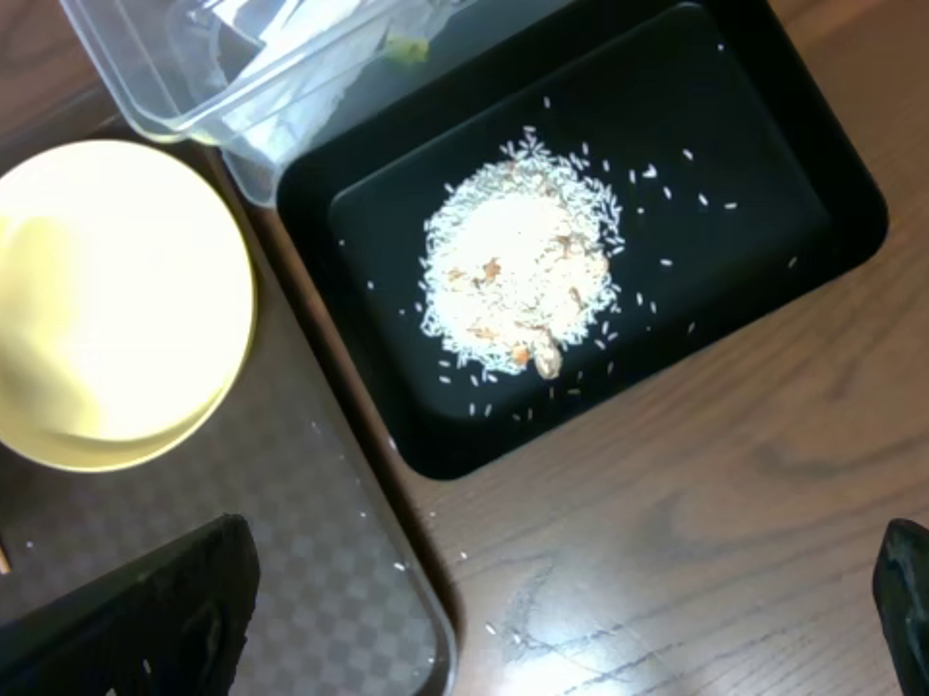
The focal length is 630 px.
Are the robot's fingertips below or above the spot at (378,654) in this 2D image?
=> The robot's fingertips appear above the spot at (378,654) in the 2D image.
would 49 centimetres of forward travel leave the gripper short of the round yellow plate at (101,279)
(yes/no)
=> no
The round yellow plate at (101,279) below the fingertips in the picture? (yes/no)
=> No.
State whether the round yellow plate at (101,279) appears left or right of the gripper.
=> Should be left.
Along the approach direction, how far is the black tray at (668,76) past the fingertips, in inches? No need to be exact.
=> 12 inches from the fingertips.
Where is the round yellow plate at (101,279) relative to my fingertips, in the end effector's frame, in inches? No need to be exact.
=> It's 11 inches to the left, 2 inches down and 11 inches forward in the gripper's frame.
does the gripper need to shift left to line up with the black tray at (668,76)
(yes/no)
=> no
